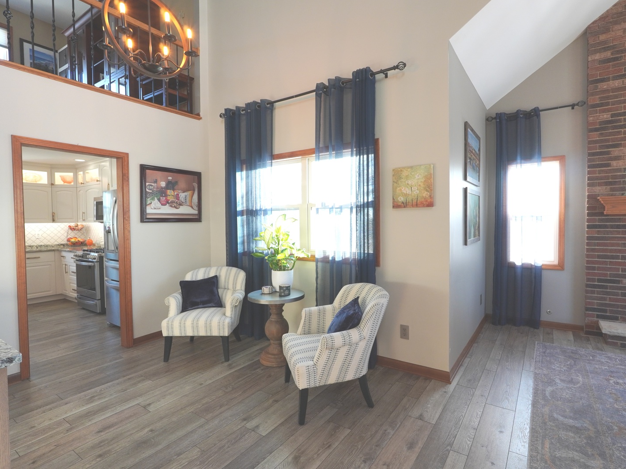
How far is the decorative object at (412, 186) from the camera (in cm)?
273.6
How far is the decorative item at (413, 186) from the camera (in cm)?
273.6
